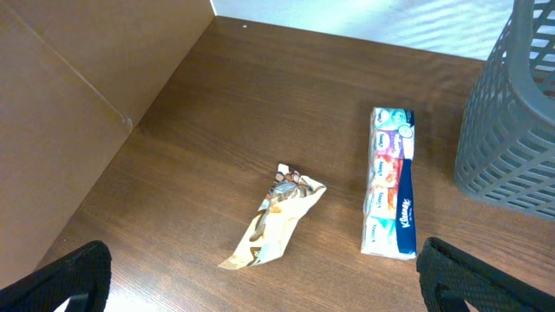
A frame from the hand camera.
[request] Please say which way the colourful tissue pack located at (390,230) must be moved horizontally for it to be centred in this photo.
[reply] left
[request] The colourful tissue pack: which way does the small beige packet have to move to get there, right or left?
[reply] right
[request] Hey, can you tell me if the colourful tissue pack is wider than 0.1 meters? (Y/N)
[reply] N
